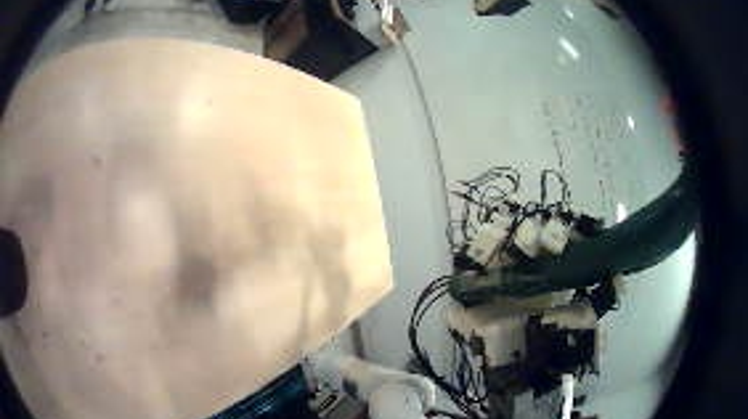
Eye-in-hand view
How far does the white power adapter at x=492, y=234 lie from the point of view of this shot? 0.140 metres
